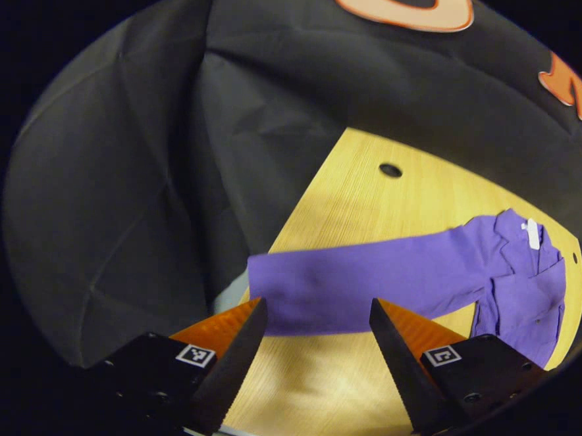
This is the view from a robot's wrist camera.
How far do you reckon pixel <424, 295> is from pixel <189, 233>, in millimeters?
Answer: About 669mm, straight-line.
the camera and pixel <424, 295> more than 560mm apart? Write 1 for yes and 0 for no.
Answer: 0
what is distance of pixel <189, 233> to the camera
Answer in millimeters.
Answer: The depth is 641mm.
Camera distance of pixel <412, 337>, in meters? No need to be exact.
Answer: Estimated at 0.08m.
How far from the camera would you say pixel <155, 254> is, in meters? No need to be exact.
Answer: 0.49m, roughly.
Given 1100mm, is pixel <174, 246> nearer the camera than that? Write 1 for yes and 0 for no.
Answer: 1
